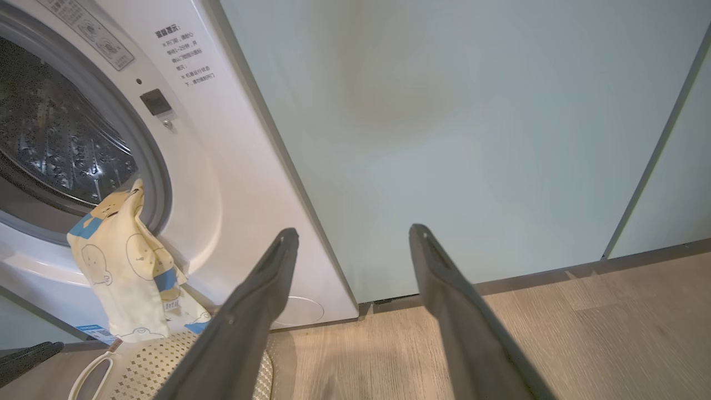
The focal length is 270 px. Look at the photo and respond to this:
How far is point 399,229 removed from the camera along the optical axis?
36.7 centimetres

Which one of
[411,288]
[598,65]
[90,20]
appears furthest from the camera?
[411,288]

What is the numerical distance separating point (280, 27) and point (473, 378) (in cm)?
25.1

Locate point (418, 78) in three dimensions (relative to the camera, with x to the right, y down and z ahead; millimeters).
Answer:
(58, -110, 244)

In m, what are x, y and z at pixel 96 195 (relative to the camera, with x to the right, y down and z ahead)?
(-0.479, -0.009, 0.487)

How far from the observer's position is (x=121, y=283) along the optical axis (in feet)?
1.19

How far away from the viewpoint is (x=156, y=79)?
0.819 ft

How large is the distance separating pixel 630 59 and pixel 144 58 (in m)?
0.45

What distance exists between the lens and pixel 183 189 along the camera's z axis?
33.5 centimetres

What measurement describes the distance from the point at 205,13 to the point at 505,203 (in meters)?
0.37

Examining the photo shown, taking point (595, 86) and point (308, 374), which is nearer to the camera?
point (595, 86)

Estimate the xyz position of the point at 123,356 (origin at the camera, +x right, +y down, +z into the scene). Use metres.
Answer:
(-0.425, 0.289, 0.476)

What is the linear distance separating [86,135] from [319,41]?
0.58m

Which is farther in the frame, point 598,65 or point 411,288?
point 411,288

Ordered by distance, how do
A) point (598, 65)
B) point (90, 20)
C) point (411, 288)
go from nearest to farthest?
point (90, 20) → point (598, 65) → point (411, 288)

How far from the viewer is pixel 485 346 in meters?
0.06

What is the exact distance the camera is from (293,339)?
552 mm

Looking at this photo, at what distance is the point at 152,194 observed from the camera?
0.34 metres

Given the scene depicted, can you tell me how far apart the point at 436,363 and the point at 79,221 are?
2.067 ft

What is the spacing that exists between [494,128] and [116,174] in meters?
0.66

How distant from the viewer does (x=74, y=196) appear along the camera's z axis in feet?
1.45

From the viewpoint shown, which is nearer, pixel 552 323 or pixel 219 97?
pixel 219 97

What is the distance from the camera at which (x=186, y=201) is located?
0.35 m
